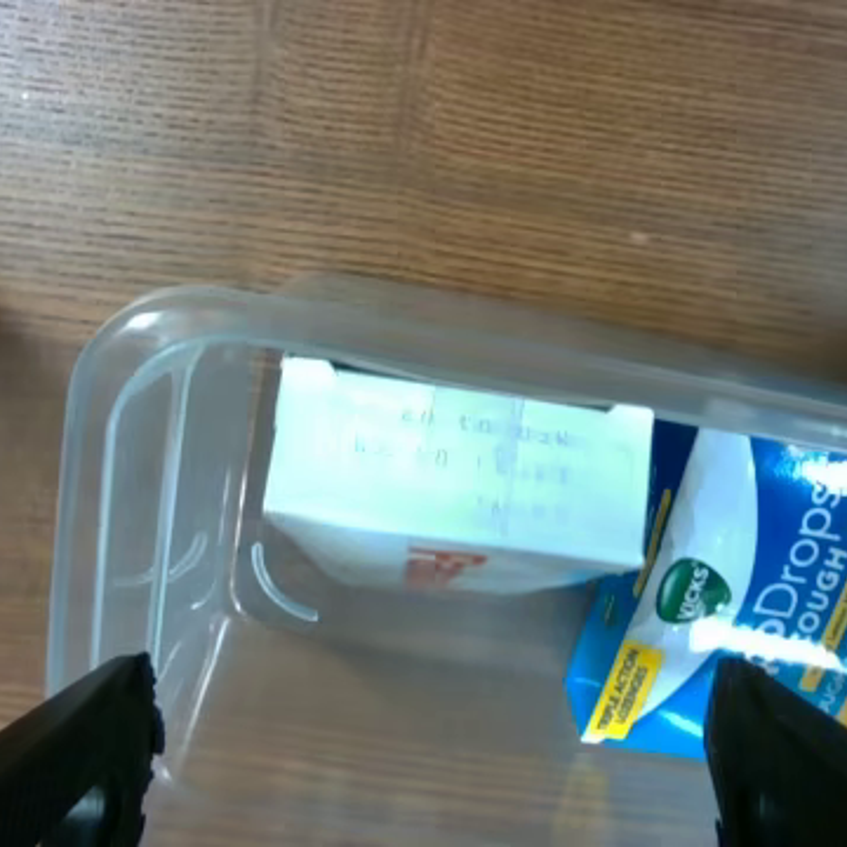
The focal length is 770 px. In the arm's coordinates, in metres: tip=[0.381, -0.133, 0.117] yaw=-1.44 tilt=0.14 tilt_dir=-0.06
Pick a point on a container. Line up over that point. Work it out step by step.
Container: pixel (370, 728)
Going straight down, the gripper lands at: (423, 404)
Gap right in the image ~ -0.017 m
Gap up in the image ~ -0.113 m
Image right, in the arm's axes = (cos(yaw), sin(yaw)) = (cos(-1.44), sin(-1.44)) = (0.130, -0.991)
Image up, in the arm's axes = (-sin(yaw), cos(yaw)) = (0.991, 0.130)
Move = gap right * image right + gap up * image up = -0.017 * (0.130, -0.991) + (-0.113) * (0.991, 0.130) = (-0.114, 0.002) m
Target = tip + move = (0.381, -0.133) + (-0.114, 0.002) = (0.267, -0.131) m
Distance to move = sqrt((-0.114)**2 + 0.002**2) = 0.114 m
Lined up to begin with (within 0.02 m)? 0.114 >= 0.02, so no
